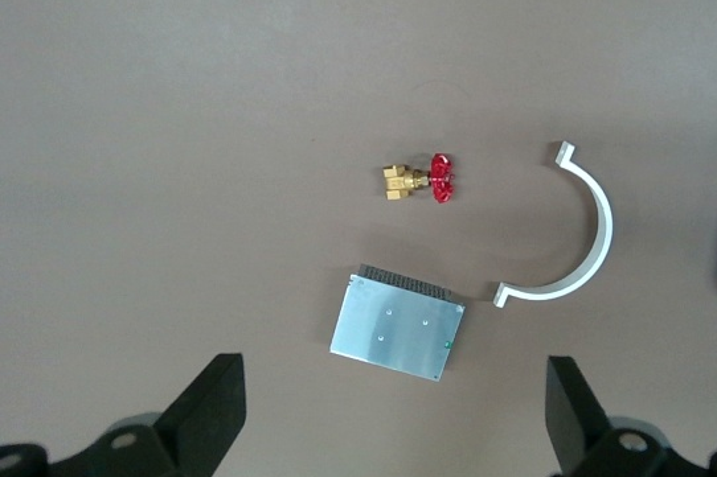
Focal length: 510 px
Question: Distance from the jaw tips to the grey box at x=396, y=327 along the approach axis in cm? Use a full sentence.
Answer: Moving straight along its axis, the tool tip reaches the level of the grey box at x=396, y=327 after 39.5 cm.

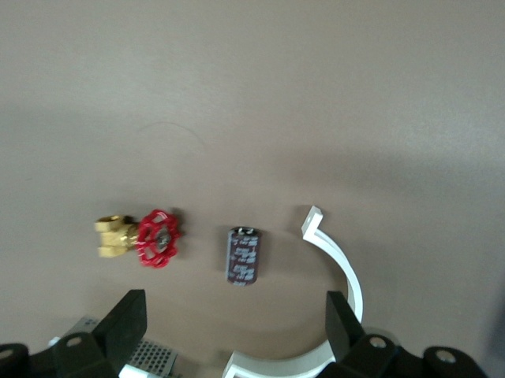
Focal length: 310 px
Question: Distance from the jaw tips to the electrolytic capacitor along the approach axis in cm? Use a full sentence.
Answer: Moving straight along its axis, the tool tip reaches the level of the electrolytic capacitor after 10.5 cm.

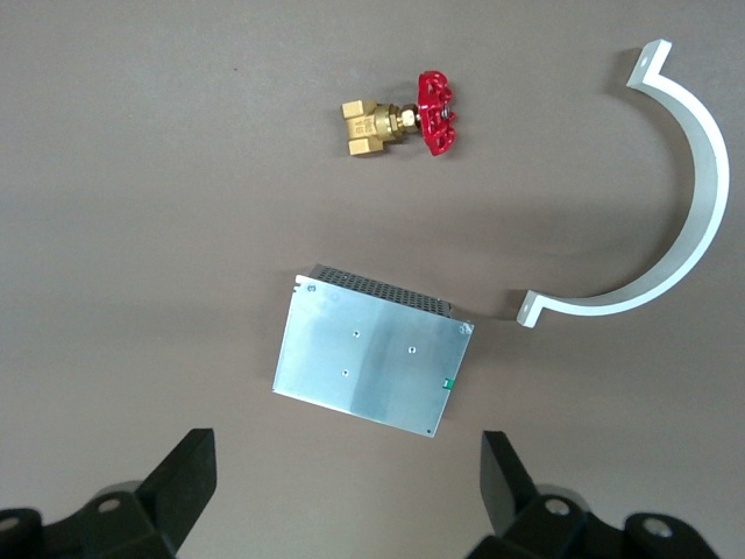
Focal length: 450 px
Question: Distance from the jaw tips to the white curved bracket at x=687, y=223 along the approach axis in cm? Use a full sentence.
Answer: Moving straight along its axis, the tool tip reaches the level of the white curved bracket at x=687, y=223 after 16.0 cm.

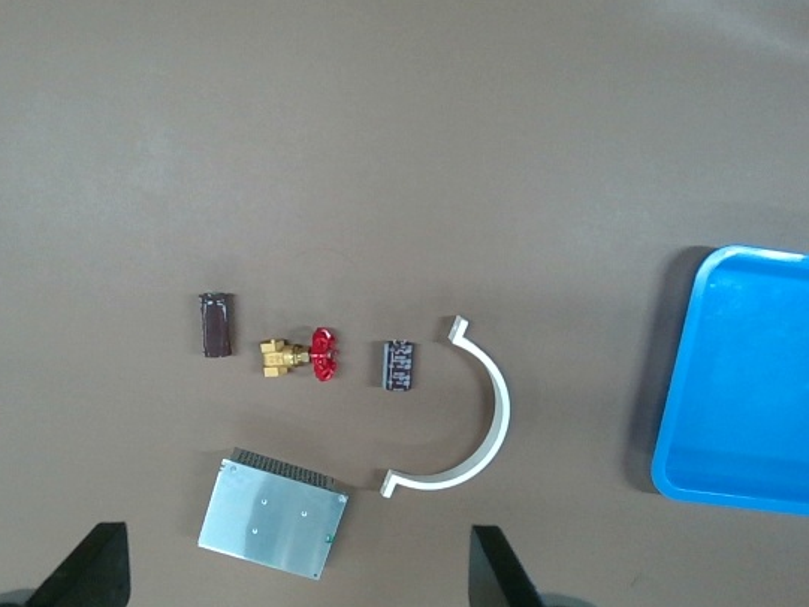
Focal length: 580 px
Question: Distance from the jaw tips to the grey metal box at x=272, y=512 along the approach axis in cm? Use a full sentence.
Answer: Moving straight along its axis, the tool tip reaches the level of the grey metal box at x=272, y=512 after 40.3 cm.

